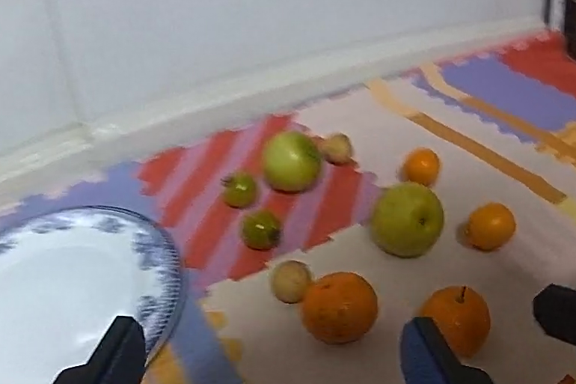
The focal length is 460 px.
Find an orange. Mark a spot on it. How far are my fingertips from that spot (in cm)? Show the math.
Where the fingertips would meet: at (271, 324), depth ≈ 13.1 cm
Orange: at (342, 302), depth ≈ 24.0 cm
Forward = object depth − fingertip depth = 24.0 − 13.1 = 10.9 cm
Right of the fingertips ≈ 3.8 cm
Down from the fingertips ≈ 1.8 cm
Distance = √(forward² + right² + down²) = √(10.9² + 3.8² + 1.8²) = 11.7 cm
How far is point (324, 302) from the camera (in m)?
0.242
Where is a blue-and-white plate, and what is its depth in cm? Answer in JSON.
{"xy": [25, 309], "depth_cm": 29.5}
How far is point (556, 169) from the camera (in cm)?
36.9
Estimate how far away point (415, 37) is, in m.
0.540
